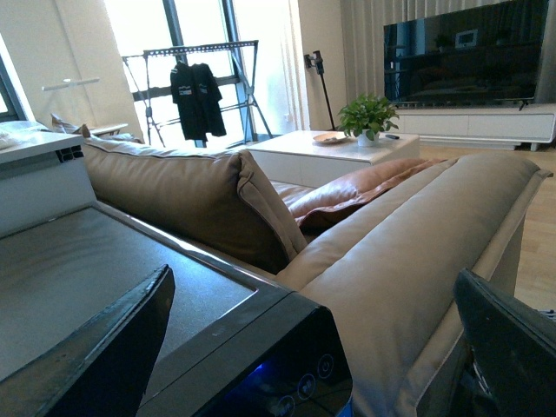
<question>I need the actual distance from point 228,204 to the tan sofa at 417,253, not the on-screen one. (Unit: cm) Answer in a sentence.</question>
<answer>A string stretched from point 228,204 to the tan sofa at 417,253 would measure 34.4 cm.</answer>
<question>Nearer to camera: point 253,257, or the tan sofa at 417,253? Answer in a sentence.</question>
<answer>In the depth comparison of point 253,257 and the tan sofa at 417,253, the closer one is the tan sofa at 417,253.</answer>
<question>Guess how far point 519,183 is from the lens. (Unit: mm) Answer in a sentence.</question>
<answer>Relative to the camera, point 519,183 sits at a depth of 916 mm.</answer>
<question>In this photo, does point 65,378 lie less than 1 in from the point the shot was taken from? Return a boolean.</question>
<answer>false</answer>
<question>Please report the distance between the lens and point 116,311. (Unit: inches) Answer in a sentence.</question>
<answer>The z-distance from the camera to point 116,311 is 3.0 in.</answer>
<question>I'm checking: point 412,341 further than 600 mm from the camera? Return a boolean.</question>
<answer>false</answer>
